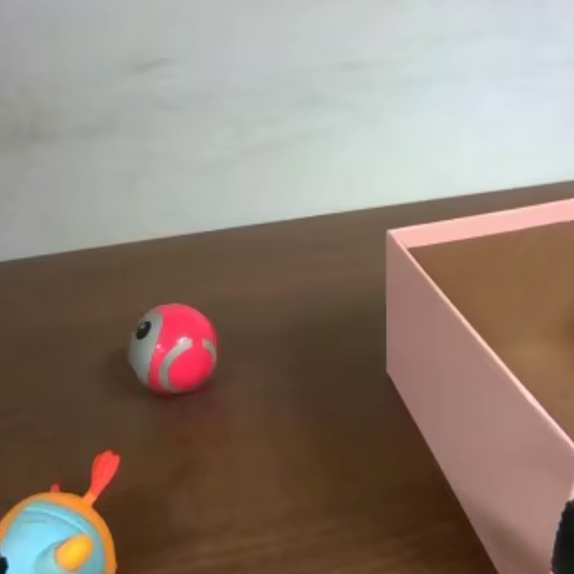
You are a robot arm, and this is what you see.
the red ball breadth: 5.8 centimeters.
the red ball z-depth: 37.6 centimeters.
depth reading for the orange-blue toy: 24.6 centimeters.
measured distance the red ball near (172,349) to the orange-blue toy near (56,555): 15.5 centimeters.
